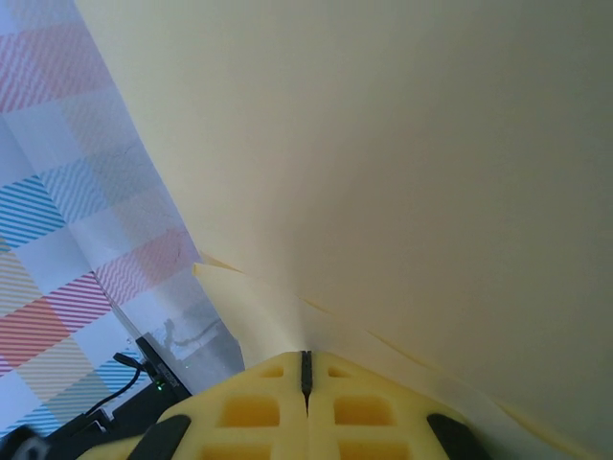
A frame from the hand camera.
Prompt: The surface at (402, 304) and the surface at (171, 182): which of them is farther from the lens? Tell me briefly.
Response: The surface at (171, 182) is the more distant one.

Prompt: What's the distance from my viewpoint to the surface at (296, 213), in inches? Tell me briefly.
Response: Roughly 2.8 inches from the viewpoint.

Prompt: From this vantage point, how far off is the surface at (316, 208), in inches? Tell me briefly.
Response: Close to 2.6 inches.

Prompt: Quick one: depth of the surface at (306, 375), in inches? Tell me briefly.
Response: 3.0 inches from the camera.

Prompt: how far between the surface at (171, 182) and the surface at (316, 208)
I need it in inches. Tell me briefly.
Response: Roughly 2.6 inches in a straight line.

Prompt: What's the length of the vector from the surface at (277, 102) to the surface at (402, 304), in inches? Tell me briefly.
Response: I'd say 1.5 inches.

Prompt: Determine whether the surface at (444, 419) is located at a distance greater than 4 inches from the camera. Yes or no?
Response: No

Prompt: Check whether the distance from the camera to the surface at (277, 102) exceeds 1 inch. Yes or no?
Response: Yes

